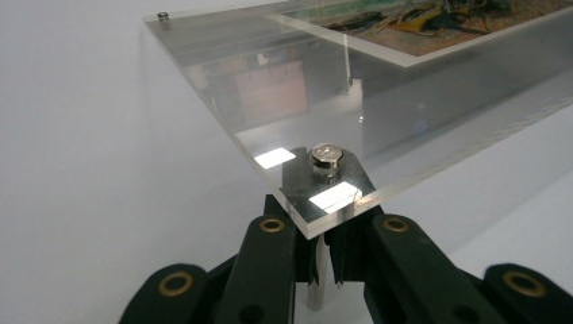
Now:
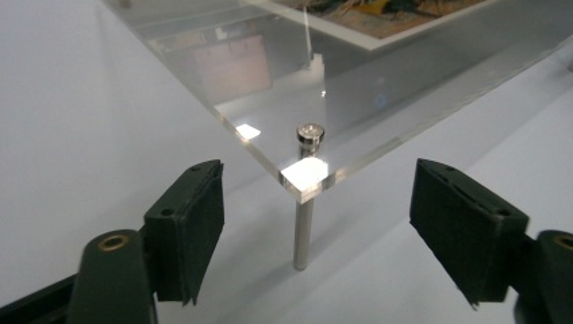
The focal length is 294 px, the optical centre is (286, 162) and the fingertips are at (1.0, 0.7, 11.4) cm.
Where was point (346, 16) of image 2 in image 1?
[381, 34]
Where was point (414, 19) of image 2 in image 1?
[457, 36]
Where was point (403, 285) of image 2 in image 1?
out of view
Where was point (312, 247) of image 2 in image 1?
[331, 286]
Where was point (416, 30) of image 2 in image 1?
[460, 47]
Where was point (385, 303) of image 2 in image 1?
out of view
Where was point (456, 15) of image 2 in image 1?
[507, 31]
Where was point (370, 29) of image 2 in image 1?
[407, 46]
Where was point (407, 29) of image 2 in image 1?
[449, 46]
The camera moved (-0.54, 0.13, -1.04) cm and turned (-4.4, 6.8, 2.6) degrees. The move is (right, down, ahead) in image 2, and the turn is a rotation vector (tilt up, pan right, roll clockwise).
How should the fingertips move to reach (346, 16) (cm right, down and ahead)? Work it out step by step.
Match in image 1: (381, 34)
Lens distortion: small
With the camera's turn undone = (381, 34) rotated by (4.4, -6.8, -2.6) degrees = (340, 7)
Disparity in y = 7 - 16 = -9 px, too small to triangulate
Depth by eye ~ 16.8 cm
Right of the camera = (x - centre x) * depth / focal length = (346 - 286) * 16.8 / 294 = 3.4 cm
Down from the camera = (y - centre y) * depth / focal length = (16 - 162) * 16.8 / 294 = -8.3 cm
Offset = (right, down, depth) - fingertips = (3.4, -8.3, 16.8) - (1.0, 0.7, 11.4) = (2.4, -9.0, 5.4) cm
Between the fingers? no
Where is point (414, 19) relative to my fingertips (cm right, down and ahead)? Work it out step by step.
Match in image 1: (457, 36)
Lens distortion: small
With the camera's turn undone = (457, 36) rotated by (4.4, -6.8, -2.6) degrees = (412, 10)
Disparity in y = 10 - 19 = -9 px, too small to triangulate
Depth by eye ~ 16.4 cm
Right of the camera = (x - centre x) * depth / focal length = (414 - 286) * 16.4 / 294 = 7.1 cm
Down from the camera = (y - centre y) * depth / focal length = (19 - 162) * 16.4 / 294 = -8.0 cm
Offset = (right, down, depth) - fingertips = (7.1, -8.0, 16.4) - (1.0, 0.7, 11.4) = (6.1, -8.7, 5.0) cm
Between the fingers? no
